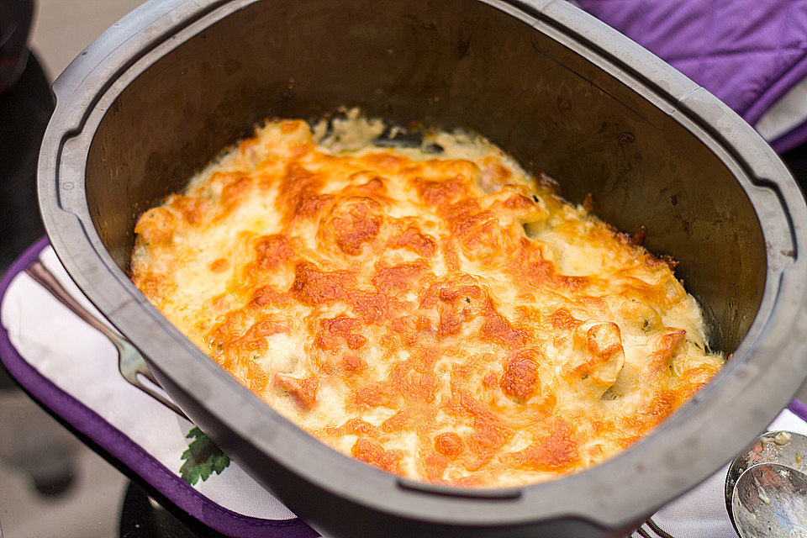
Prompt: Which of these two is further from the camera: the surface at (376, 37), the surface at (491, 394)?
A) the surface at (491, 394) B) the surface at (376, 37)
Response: B

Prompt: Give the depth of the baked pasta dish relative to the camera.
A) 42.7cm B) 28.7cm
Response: A

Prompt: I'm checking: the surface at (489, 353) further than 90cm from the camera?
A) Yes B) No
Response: B

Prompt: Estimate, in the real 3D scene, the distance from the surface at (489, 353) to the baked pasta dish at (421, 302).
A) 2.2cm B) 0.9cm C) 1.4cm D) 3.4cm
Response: D

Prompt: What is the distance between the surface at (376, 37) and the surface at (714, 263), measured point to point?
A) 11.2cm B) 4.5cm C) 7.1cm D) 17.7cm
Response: D

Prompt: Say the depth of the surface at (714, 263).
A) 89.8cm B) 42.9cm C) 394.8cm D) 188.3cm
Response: B

